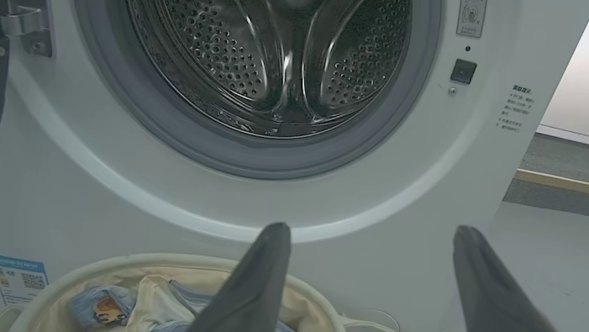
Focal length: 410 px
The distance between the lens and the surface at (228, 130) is 48.2 centimeters.
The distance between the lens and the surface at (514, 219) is 111.5 centimeters.
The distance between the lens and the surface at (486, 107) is 40.1 centimeters.
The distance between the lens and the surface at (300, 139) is 47.5 centimeters.
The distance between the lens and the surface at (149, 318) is 45.7 centimeters.
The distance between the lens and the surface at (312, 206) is 50.4 centimeters.
